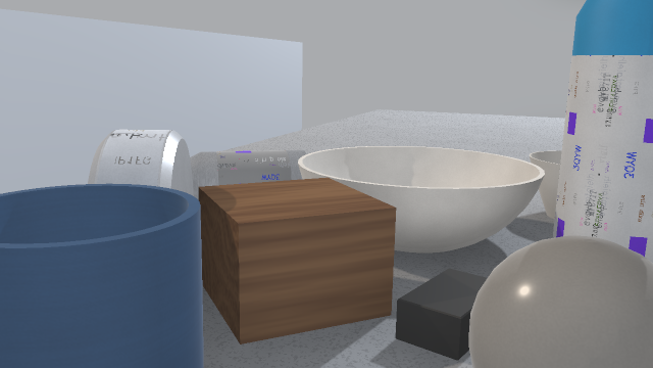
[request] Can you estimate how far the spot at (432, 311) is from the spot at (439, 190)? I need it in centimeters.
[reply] 9.1
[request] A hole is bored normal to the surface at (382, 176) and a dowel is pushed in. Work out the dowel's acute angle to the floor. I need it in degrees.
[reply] 34
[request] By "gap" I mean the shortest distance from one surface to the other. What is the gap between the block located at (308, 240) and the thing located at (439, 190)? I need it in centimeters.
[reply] 0.5
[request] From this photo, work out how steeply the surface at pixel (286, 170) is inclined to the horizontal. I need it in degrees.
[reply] 59
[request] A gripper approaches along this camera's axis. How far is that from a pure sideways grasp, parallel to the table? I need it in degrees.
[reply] 12
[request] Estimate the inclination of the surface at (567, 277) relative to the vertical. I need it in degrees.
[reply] 53
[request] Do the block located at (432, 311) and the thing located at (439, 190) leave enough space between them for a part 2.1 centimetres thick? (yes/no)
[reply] yes
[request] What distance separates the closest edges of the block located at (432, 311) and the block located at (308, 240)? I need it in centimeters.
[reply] 1.4
